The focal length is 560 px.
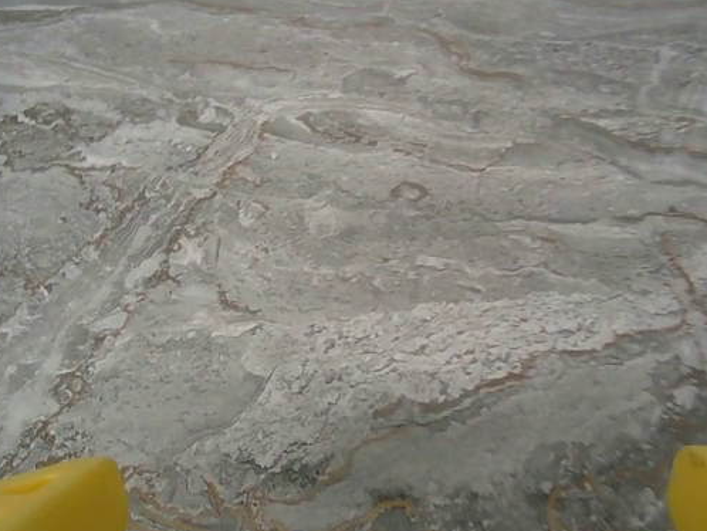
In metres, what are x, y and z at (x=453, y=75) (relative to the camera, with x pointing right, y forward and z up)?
(0.049, 0.270, 0.093)

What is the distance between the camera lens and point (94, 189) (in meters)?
0.233

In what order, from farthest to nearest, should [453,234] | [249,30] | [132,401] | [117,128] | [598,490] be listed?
[249,30]
[117,128]
[453,234]
[132,401]
[598,490]

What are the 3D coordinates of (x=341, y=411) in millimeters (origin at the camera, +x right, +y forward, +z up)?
(-3, 166, -44)

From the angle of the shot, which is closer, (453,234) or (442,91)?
(453,234)

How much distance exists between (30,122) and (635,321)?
0.270m

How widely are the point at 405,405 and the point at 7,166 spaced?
0.200m

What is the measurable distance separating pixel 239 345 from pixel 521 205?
118mm

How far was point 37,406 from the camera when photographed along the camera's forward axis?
174mm

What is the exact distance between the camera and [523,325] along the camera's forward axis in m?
0.180

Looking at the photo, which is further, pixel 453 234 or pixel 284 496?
pixel 453 234

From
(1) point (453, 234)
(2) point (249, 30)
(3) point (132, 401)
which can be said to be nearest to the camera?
(3) point (132, 401)

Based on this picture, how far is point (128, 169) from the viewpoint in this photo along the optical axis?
0.240 meters

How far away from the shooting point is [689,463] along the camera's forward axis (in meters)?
0.084

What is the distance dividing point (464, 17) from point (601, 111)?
10.2cm

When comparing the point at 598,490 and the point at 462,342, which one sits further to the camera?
the point at 462,342

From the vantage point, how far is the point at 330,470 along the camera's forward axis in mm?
156

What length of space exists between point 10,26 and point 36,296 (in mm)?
204

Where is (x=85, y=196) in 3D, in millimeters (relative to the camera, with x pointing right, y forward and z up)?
(-108, 231, 28)

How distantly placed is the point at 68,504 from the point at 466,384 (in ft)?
0.378

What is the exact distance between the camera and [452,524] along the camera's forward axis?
14.4cm

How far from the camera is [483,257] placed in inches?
7.81

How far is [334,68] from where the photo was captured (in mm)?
278
